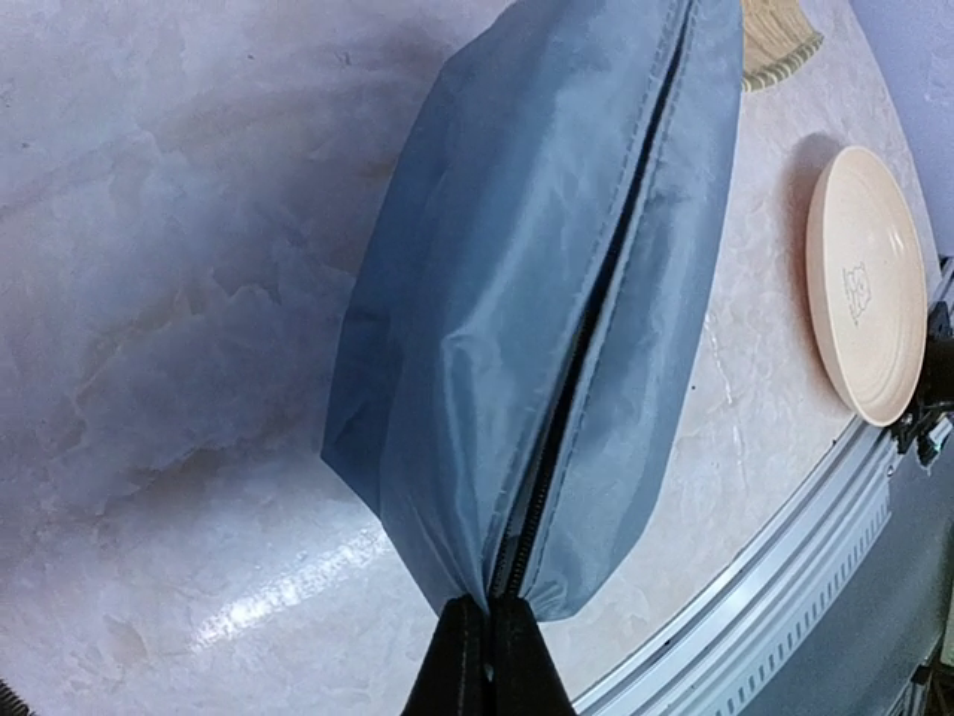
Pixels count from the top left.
Input: What's the hand-relative offset to the cream plate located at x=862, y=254? Measure in meters. Reply in plain English.
Output: To get to the cream plate: 0.286m to the right, 0.019m up and 0.254m forward.
